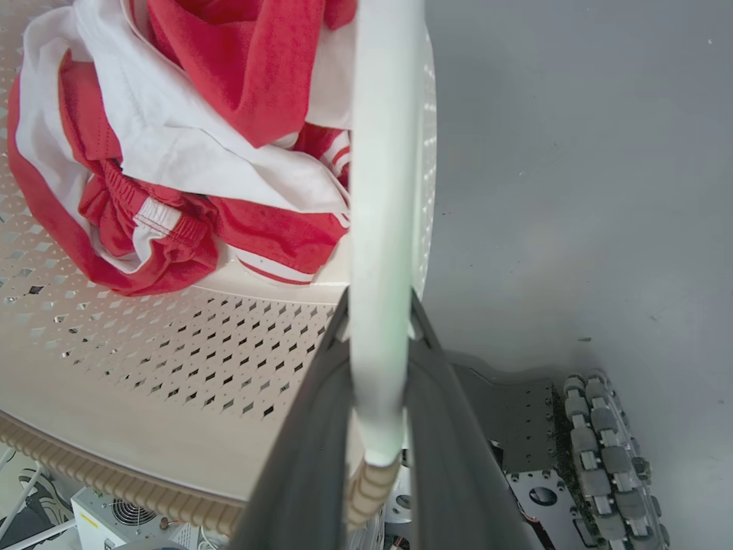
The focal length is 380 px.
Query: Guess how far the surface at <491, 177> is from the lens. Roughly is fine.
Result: Roughly 17 inches from the viewpoint.
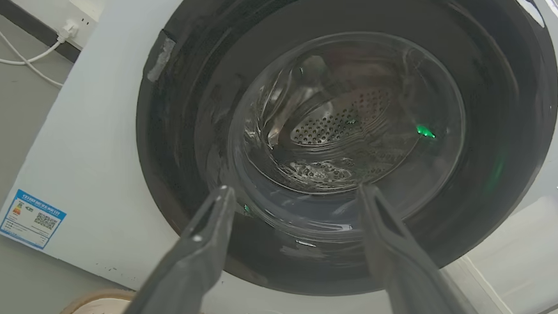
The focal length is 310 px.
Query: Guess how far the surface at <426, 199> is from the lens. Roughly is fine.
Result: Roughly 18 inches from the viewpoint.
